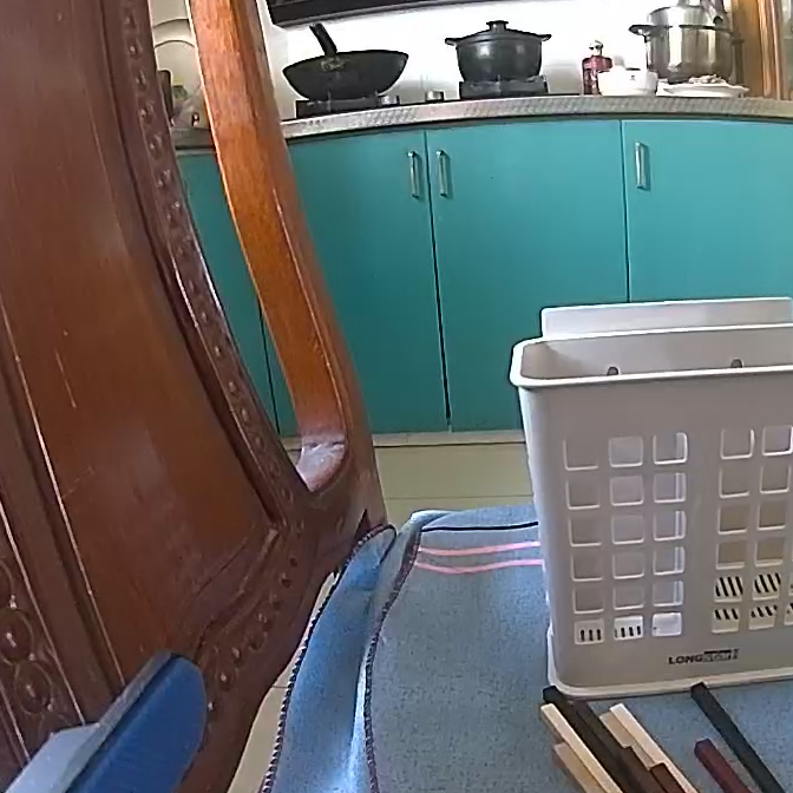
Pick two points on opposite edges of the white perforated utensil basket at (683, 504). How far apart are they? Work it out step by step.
Actual size ≈ 17.2 cm
Edges: (686, 302), (702, 682)
Size in the image = sqrt((702 - 686)^2 + (682 - 302)^2) = 380 px
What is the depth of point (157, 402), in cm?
22.1
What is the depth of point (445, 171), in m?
1.434
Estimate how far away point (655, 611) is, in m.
0.298
